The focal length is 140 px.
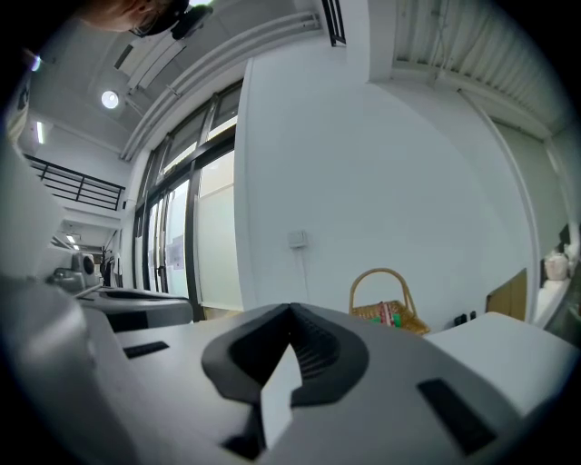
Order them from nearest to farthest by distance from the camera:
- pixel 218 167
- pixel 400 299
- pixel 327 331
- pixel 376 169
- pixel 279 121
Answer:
1. pixel 327 331
2. pixel 400 299
3. pixel 376 169
4. pixel 279 121
5. pixel 218 167

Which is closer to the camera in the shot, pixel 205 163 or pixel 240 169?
pixel 240 169

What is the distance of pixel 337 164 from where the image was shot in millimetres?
672

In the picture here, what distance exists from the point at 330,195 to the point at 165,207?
95.47 inches

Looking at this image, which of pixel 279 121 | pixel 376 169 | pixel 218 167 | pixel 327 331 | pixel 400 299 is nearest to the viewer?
pixel 327 331

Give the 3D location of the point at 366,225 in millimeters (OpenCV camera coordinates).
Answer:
(348, -41, 595)

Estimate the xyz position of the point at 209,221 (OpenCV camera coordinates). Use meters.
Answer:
(-0.901, -0.146, 1.368)

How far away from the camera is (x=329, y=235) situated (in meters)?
0.642

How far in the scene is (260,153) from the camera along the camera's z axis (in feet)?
2.743

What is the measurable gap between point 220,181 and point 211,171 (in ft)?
0.978

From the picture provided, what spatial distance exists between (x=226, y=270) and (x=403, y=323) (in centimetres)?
131.6

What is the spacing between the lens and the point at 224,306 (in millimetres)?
1176

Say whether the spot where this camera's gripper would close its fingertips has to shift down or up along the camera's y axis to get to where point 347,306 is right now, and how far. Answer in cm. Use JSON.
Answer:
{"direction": "down", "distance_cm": 28.0}

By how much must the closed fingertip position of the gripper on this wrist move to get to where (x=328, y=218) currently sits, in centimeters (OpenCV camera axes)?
(18.4, -13.1, 54.8)

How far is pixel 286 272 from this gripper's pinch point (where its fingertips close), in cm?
59.1

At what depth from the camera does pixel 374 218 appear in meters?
0.587

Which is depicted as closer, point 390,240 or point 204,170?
point 390,240

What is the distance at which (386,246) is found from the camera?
0.554m

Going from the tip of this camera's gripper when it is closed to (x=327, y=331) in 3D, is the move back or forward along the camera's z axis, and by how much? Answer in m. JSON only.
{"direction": "back", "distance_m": 0.042}

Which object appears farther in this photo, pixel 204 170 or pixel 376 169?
pixel 204 170

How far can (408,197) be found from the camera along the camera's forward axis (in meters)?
0.542

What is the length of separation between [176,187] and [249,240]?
6.420 feet

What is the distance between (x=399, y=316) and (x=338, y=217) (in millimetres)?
480

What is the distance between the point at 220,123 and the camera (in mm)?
1647

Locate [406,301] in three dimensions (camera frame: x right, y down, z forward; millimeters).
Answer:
(288, 168, 266)

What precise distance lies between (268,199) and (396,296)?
82.0 cm

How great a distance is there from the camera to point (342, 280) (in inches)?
23.42
